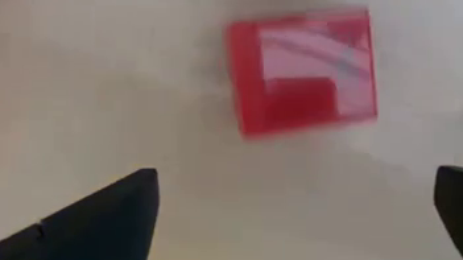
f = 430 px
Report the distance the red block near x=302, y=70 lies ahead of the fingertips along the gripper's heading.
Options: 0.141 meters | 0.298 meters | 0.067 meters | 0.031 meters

0.067 meters

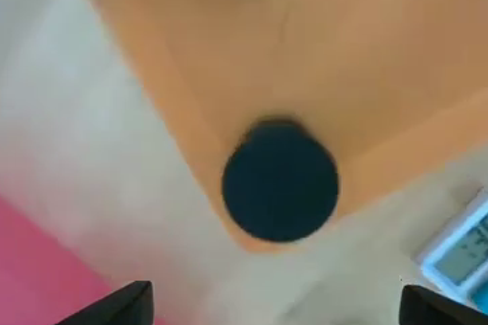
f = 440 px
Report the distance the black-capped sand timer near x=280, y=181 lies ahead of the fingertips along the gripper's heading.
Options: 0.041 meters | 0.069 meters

0.069 meters

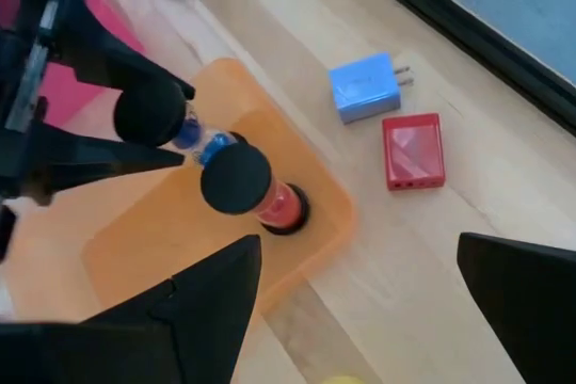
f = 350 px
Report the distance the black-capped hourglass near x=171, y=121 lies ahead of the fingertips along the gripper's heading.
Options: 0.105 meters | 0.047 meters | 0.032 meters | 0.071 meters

0.105 meters

